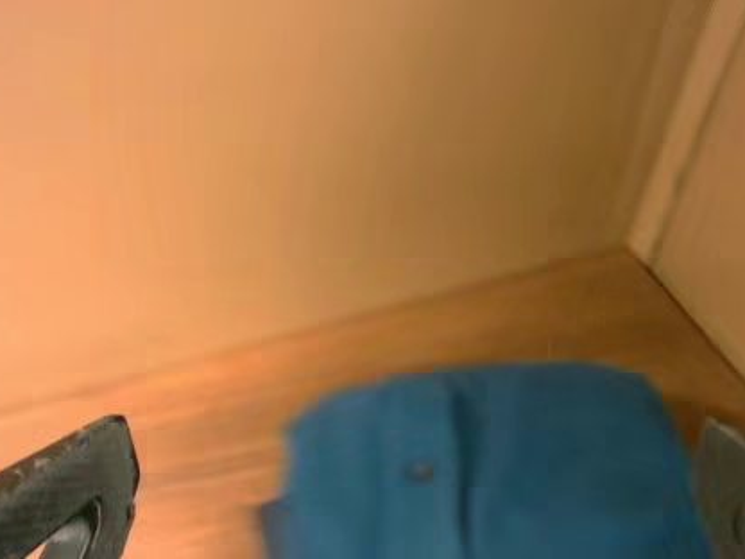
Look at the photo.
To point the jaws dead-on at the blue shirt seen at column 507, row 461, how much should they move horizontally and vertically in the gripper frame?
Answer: Slide 5.8 cm to the right and 26.7 cm down.
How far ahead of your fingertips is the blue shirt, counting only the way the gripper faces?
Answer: Around 25.7 cm to go.
